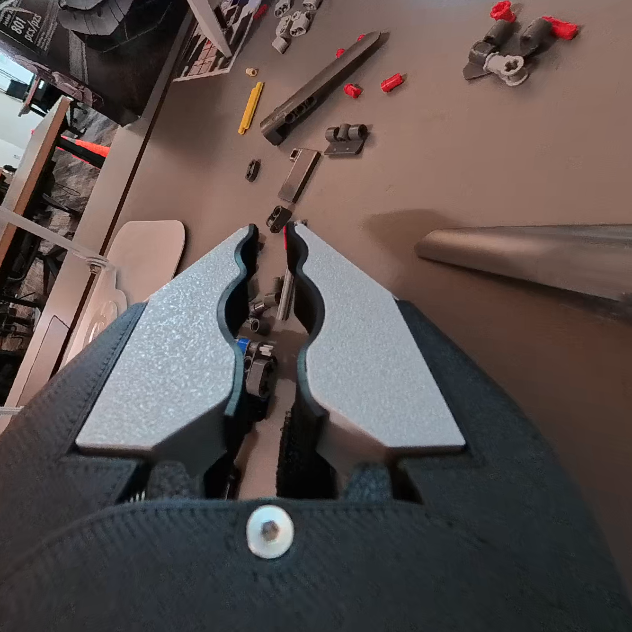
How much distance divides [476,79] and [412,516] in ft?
0.560

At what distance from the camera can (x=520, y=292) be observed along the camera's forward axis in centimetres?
13.1

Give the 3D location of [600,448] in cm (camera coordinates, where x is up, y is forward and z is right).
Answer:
(-3.2, 11.3, 7.1)

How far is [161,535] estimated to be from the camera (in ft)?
0.167

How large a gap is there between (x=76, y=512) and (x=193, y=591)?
2.2 cm

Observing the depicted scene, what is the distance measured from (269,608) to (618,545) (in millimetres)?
98

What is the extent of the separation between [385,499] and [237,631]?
25mm

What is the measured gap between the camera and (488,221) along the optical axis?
0.142 meters

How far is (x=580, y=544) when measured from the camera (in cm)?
6.1

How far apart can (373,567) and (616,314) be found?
10.3 cm

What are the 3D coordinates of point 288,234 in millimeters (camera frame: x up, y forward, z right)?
(29, 123, -10)

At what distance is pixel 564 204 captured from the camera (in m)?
0.128

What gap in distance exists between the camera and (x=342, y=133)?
0.191 meters

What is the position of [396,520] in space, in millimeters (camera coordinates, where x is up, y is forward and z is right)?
(-26, 56, 10)

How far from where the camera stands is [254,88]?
27.3cm

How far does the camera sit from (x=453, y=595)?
0.051 m

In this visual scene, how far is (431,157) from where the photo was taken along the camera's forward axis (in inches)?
6.42
